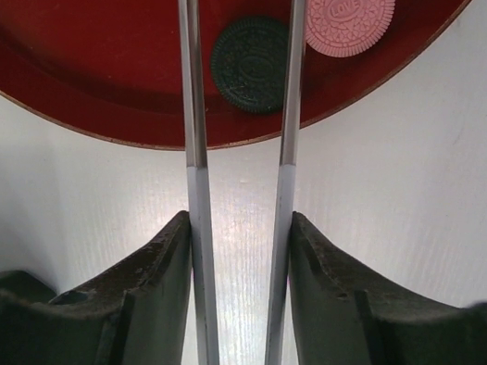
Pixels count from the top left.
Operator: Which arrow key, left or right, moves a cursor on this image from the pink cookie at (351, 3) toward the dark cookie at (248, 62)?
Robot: left
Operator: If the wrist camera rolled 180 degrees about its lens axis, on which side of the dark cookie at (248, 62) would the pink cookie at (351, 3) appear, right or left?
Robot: left
